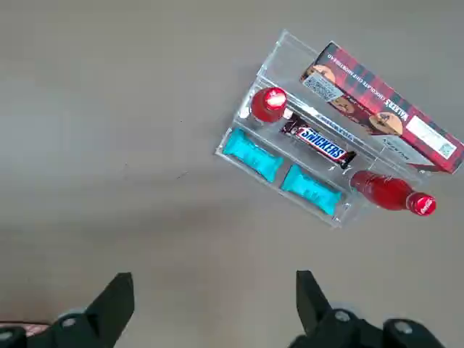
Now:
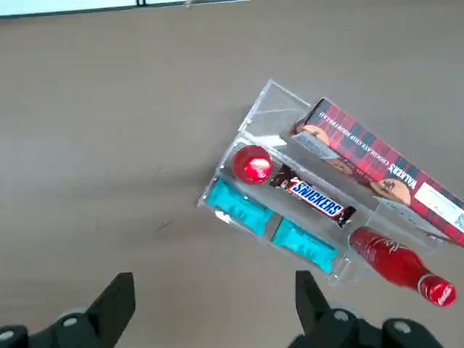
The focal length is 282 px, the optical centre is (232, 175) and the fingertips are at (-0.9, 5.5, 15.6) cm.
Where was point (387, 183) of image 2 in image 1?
[383, 116]
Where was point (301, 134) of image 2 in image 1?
[311, 76]
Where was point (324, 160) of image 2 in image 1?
[330, 102]
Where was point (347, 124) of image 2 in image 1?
[351, 65]
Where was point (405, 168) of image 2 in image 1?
[399, 103]
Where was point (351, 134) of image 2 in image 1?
[353, 73]
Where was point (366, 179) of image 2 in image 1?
[365, 114]
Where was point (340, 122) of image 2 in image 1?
[345, 63]
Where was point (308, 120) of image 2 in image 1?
[317, 61]
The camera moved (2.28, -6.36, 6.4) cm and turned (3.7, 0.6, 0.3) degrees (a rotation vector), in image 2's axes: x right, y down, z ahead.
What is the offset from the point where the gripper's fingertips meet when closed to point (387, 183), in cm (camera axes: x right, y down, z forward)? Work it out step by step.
In image 1: (383, 116)
Lens distortion: small
With the camera's turn undone = (383, 116) rotated by (-3.7, -0.6, -0.3) degrees = (377, 134)
Parallax in y = 134 − 183 = -49 px
Pixels from centre = 134 − 175 = -41 px
Depth = (focal length × move down − pixels from centre × move ahead) ÷ parallax = (282 × (-6.36) − (-41) × 6.4) ÷ (-49) = (-1793.52 − (-262.4)) ÷ (-49) = -1531.12 ÷ (-49) = 31.2 cm
Right of the camera ≈ 17.3 cm
Down from the camera ≈ 1.0 cm
Offset = (right, down, depth) − fingertips = (17.3, 1.0, 31.2) − (-0.9, 5.5, 15.6) = (18.2, -4.5, 15.6) cm
Between the fingers? no
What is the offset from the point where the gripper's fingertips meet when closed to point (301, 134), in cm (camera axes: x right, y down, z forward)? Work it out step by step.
In image 1: (311, 76)
Lens distortion: small
With the camera's turn undone = (311, 76) rotated by (-3.7, -0.6, -0.3) degrees = (306, 96)
Parallax in y = 96 − 134 = -38 px
Pixels from centre = 96 − 175 = -79 px
Depth = (focal length × move down − pixels from centre × move ahead) ÷ parallax = (282 × (-6.36) − (-79) × 6.4) ÷ (-38) = (-1793.52 − (-505.6)) ÷ (-38) = -1287.92 ÷ (-38) = 33.9 cm
Right of the camera = (x − centre x) × depth ÷ focal length = (301 − 232) × 33.9 ÷ 282 = 8.3 cm
Down from the camera = (y − centre y) × depth ÷ focal length = (134 − 175) × 33.9 ÷ 282 = -4.9 cm
Offset = (right, down, depth) − fingertips = (8.3, -4.9, 33.9) − (-0.9, 5.5, 15.6) = (9.2, -10.4, 18.3) cm
Between the fingers? no
